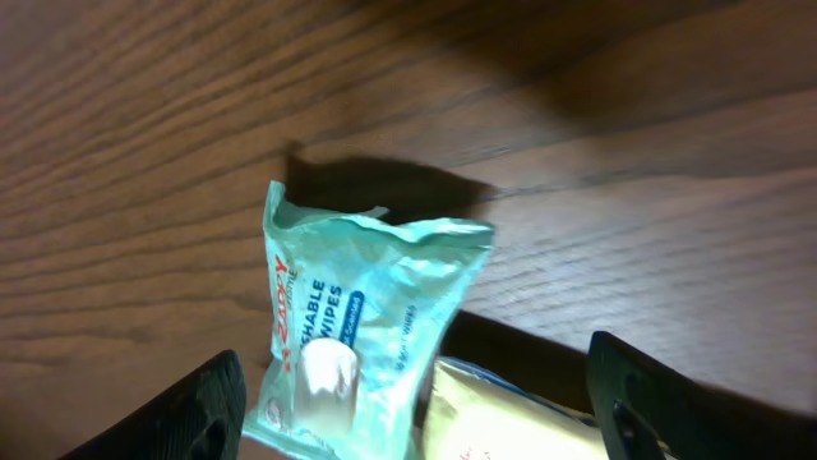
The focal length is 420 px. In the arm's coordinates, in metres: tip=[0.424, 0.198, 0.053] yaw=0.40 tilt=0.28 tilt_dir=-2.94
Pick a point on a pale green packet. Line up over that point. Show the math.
Pale green packet: at (370, 279)
Spot straight below the gripper: (433, 310)
Offset right in the image ≈ -0.020 m
Offset up in the image ≈ 0.007 m
Image right, in the arm's axes = (cos(yaw), sin(yaw)) = (cos(0.40), sin(0.40)) = (0.921, 0.389)
Image up, in the arm's axes = (-sin(yaw), cos(yaw)) = (-0.389, 0.921)
Move = offset right × image right + offset up × image up = -0.020 × (0.921, 0.389) + 0.007 × (-0.389, 0.921) = (-0.021, -0.001) m
Goal = tip + move = (0.424, 0.198) + (-0.021, -0.001) = (0.403, 0.197) m
Distance to move = √((-0.021)² + (-0.001)²) = 0.021 m
Lined up before the move (within 0.02 m)? 0.021 ≥ 0.02, so no
